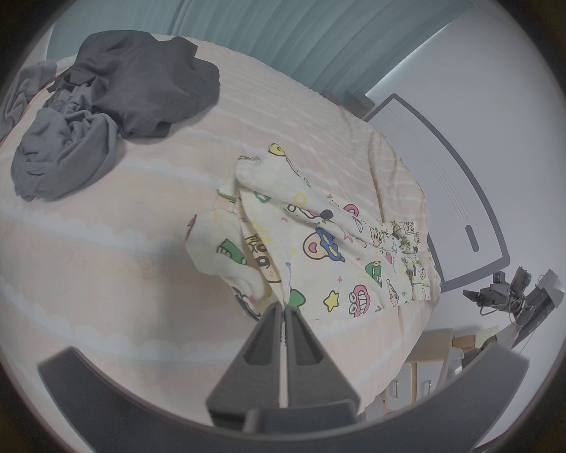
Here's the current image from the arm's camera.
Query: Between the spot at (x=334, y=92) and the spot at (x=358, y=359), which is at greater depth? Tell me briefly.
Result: Farther: the spot at (x=334, y=92)
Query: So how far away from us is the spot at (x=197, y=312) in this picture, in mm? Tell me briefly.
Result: 95 mm.
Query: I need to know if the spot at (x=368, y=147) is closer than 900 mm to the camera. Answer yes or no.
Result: yes
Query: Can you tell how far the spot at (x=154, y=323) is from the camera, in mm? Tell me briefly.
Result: Roughly 75 mm.
